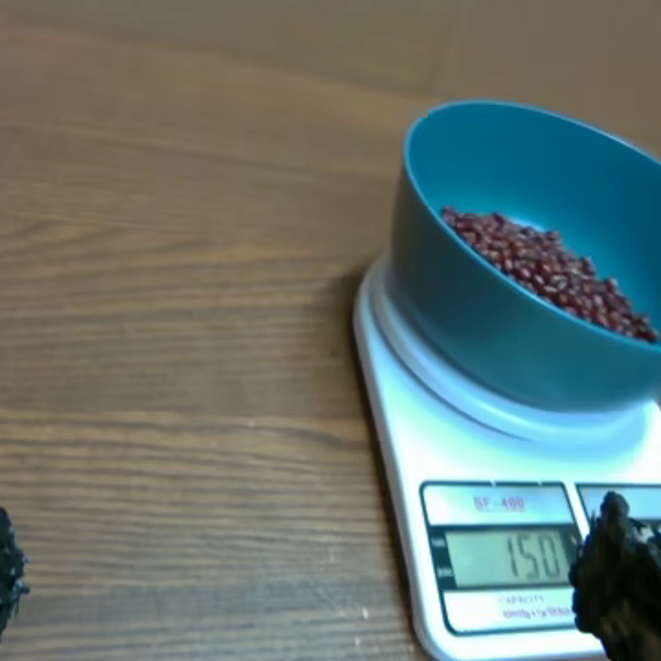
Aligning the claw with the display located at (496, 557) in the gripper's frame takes 7 centimetres right and 10 centimetres down.
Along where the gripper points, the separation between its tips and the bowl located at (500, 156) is 25 centimetres.
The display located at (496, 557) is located 16 centimetres from the end effector's fingertips.
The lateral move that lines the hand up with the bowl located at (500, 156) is 10 centimetres right.
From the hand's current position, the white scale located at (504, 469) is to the right.
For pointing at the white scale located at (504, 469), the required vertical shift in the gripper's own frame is down.
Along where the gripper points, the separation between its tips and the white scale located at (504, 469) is 13 centimetres.
